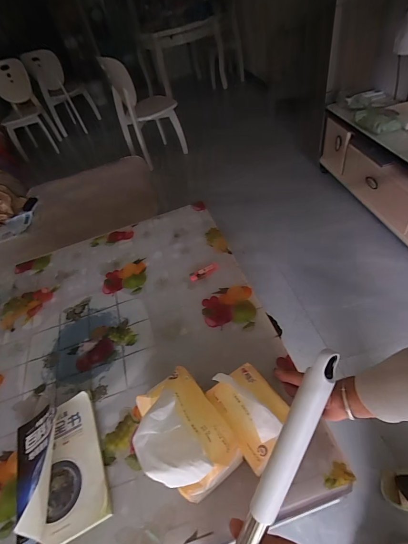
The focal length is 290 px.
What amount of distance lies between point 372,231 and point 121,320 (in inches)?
57.79

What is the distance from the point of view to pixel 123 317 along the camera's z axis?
0.695 metres

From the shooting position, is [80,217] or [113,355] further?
[80,217]

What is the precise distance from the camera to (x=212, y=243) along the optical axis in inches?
31.51

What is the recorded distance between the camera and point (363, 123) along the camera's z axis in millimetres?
1578

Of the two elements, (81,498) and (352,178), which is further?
(352,178)

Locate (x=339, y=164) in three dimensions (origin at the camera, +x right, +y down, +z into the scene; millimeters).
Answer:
(864, -688, 1855)

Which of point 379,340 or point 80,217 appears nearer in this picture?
point 379,340

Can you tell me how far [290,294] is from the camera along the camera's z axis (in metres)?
1.424

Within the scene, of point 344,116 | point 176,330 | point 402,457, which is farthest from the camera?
point 344,116

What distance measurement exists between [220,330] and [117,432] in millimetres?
271

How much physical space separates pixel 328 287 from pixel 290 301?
0.223m

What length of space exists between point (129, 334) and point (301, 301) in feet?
3.234

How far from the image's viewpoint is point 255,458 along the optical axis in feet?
1.361

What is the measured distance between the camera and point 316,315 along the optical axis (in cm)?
137.5

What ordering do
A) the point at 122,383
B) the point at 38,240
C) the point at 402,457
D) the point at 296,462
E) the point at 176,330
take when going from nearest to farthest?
the point at 296,462
the point at 122,383
the point at 176,330
the point at 402,457
the point at 38,240

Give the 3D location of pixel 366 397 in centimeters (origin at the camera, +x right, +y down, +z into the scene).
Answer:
(24.0, 18.5, 42.8)

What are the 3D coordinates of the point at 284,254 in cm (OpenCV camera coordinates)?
(49.0, -10.6, 177.1)

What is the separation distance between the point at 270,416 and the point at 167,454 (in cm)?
15.6

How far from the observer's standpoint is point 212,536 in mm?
408

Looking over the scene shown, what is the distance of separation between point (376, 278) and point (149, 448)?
1.434 meters

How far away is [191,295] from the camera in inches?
27.57

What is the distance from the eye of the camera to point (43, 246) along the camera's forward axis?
1.448 m
